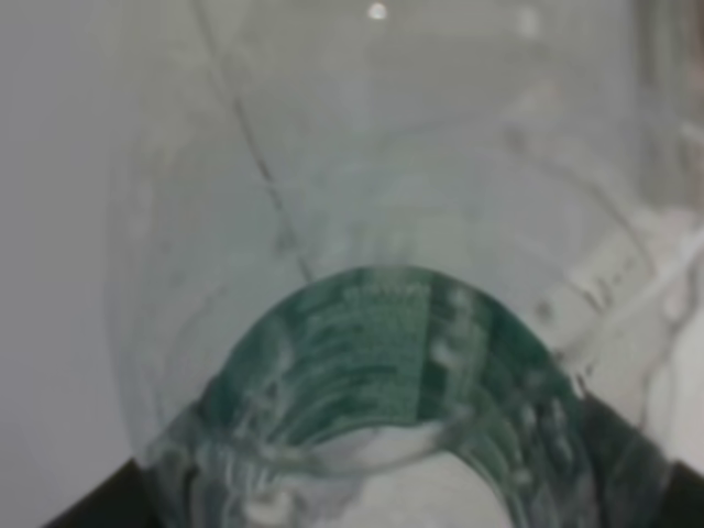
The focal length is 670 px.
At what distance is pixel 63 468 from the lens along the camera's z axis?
1.358 ft

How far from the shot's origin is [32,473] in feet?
1.329

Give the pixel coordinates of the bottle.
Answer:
(380, 331)

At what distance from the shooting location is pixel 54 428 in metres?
0.405

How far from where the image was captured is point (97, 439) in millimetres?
414

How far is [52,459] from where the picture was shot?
1.342 ft

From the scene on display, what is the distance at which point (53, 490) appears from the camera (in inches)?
16.29
